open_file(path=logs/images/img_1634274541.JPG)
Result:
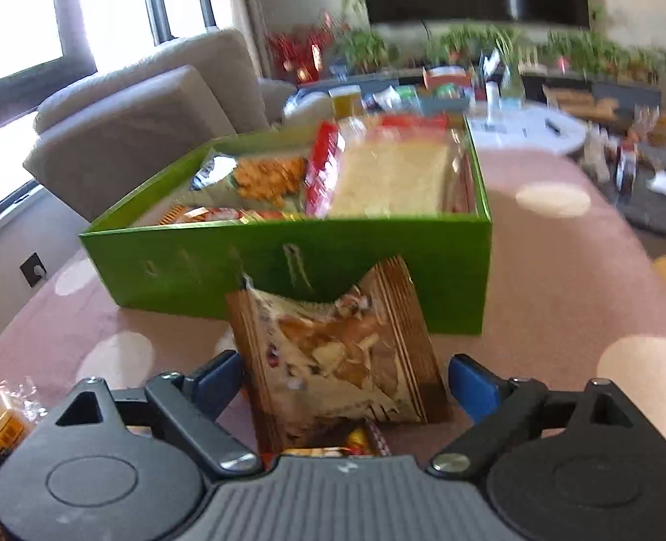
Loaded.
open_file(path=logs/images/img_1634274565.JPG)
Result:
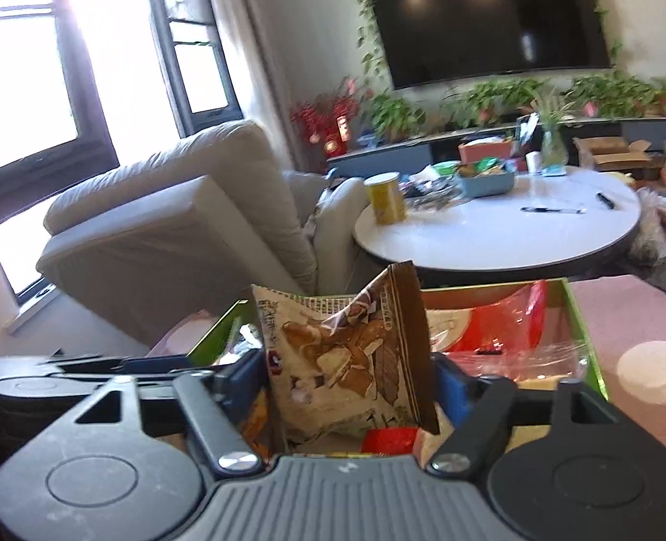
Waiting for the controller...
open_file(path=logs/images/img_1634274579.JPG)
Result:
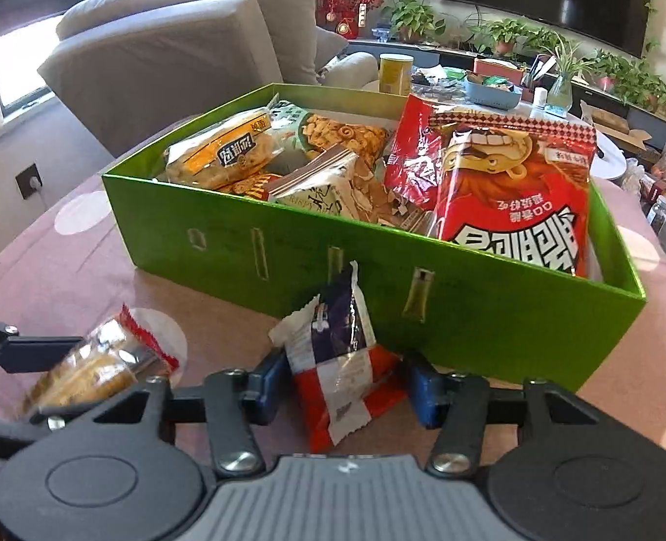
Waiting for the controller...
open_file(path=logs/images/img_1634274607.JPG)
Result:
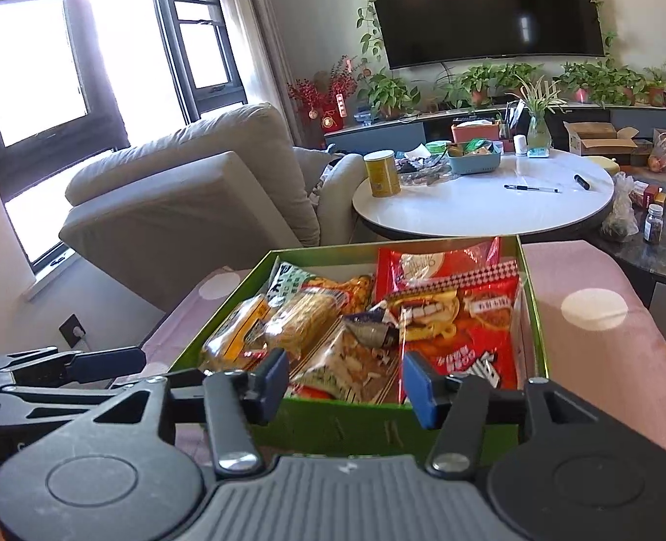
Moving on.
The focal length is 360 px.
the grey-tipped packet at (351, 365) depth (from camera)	254 mm
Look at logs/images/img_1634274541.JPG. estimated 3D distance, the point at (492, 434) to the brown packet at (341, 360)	70 mm
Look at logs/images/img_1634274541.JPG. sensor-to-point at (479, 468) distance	55 mm
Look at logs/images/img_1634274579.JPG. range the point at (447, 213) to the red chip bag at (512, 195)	31 mm
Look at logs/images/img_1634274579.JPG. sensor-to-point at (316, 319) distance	130 mm
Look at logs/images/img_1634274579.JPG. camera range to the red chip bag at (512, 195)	139 mm
